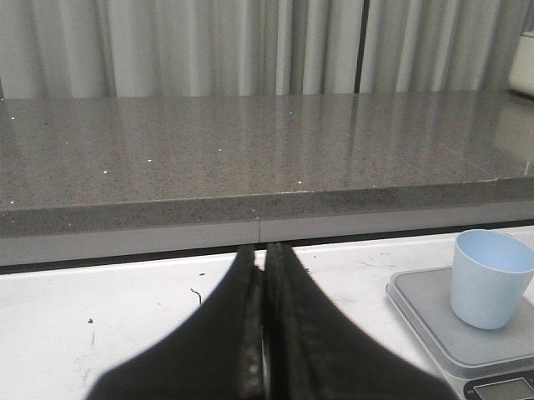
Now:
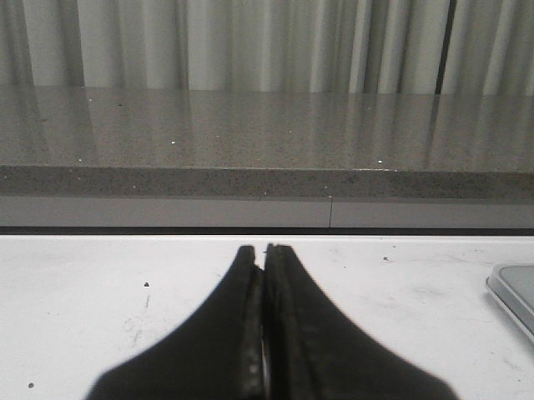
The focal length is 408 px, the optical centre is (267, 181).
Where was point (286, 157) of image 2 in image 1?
[216, 183]
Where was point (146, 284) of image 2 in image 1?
[90, 321]
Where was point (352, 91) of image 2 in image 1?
[279, 92]
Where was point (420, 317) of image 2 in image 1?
hidden
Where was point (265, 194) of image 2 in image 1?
[198, 221]
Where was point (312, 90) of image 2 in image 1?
[241, 93]
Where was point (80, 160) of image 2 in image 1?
[12, 202]
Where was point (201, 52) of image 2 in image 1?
[127, 59]
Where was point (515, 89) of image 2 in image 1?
[423, 85]
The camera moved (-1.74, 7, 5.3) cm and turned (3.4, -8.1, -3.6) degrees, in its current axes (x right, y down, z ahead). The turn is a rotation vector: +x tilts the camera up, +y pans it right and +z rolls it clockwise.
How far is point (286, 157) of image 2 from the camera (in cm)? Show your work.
Match in image 1: (216, 183)
Lens distortion: small
Without the rotation = (216, 183) rotated by (-3.4, 8.1, 3.6) degrees = (273, 206)
Parallax in y = 206 - 157 = 49 px
Pixels from centre = 206 - 181 = 25 px
Depth = (focal length * move down - pixels from centre * move ahead) / parallax = (408 * 7 - 25 * 5.3) / 49 = (2856 - 132.5) / 49 = 2723.5 / 49 = 55.6 cm
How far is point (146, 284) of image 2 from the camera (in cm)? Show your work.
Match in image 1: (90, 321)
Lens distortion: small
Without the rotation = (90, 321) rotated by (-3.4, 8.1, 3.6) degrees = (143, 331)
Parallax in y = 331 - 284 = 47 px
Pixels from centre = 331 - 181 = 150 px
Depth = (focal length * move down - pixels from centre * move ahead) / parallax = (408 * 7 - 150 * 5.3) / 47 = (2856 - 795) / 47 = 2061 / 47 = 43.9 cm
